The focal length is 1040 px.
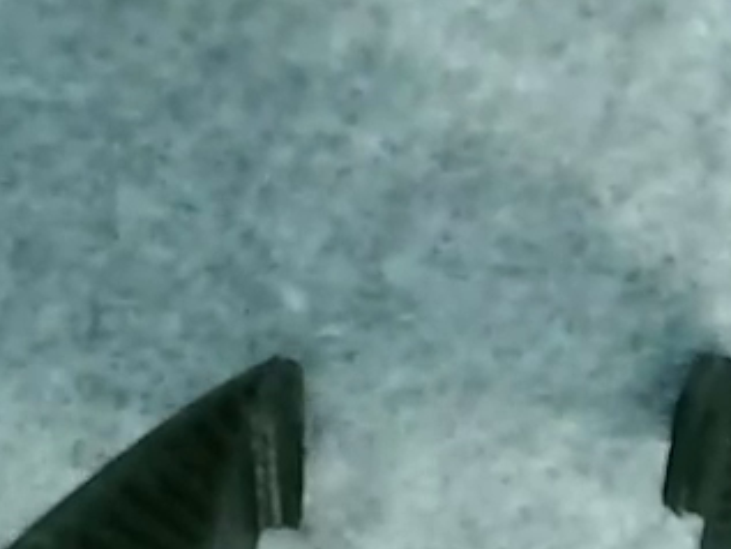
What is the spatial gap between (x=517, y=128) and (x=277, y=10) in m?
0.027

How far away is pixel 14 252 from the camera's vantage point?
4.50 inches

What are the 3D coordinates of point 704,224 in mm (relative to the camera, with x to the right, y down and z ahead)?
(36, -5, 111)

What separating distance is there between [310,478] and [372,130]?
4.3cm

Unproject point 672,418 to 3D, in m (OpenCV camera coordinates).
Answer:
(0.035, 0.016, 0.120)

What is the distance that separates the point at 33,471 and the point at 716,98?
8.7 cm

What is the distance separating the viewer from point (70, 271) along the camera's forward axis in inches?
4.53

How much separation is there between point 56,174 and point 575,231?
2.20 inches

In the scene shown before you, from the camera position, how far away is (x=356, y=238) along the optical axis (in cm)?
11.3

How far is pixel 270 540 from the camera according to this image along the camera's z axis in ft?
0.417

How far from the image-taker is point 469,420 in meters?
0.121

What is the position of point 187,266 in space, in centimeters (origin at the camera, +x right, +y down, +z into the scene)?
(-1.9, -0.1, 11.4)

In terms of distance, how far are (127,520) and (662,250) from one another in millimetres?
61

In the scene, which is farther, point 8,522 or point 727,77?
point 8,522

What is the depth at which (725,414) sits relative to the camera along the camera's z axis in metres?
0.108

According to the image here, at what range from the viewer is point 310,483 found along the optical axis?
0.124m

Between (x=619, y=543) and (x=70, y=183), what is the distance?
0.249ft

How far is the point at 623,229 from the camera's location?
0.365 ft

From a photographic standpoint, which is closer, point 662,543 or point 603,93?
point 603,93

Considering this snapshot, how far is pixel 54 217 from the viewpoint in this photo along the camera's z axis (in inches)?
4.43
